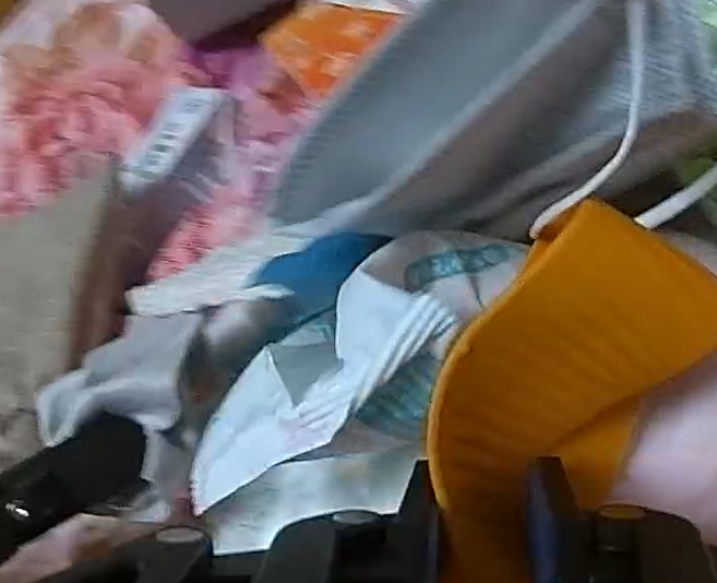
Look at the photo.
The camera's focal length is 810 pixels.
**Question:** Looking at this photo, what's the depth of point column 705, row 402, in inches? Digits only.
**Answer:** 6.8

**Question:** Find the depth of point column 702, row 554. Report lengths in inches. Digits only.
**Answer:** 3.2

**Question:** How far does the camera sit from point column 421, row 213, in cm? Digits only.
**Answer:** 15.5

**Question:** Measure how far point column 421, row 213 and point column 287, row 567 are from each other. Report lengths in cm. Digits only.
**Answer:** 8.7

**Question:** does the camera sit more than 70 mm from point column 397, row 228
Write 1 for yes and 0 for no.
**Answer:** 1

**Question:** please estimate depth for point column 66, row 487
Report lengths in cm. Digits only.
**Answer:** 18.7

